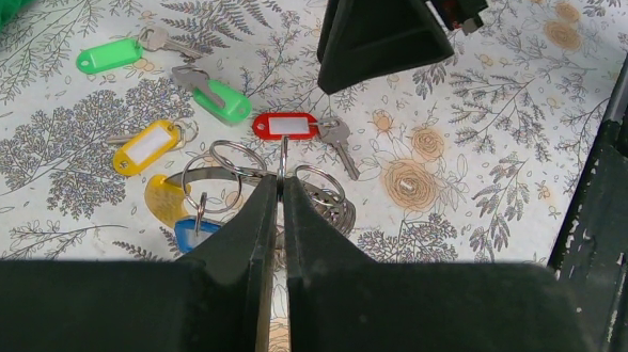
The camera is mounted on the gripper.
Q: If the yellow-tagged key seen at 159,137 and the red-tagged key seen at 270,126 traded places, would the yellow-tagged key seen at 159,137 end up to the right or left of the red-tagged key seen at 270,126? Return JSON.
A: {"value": "right"}
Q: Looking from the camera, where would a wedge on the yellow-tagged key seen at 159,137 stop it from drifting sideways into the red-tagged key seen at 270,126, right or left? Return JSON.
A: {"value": "right"}
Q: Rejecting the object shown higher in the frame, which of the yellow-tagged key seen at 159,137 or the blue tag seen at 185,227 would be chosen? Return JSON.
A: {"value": "the blue tag"}
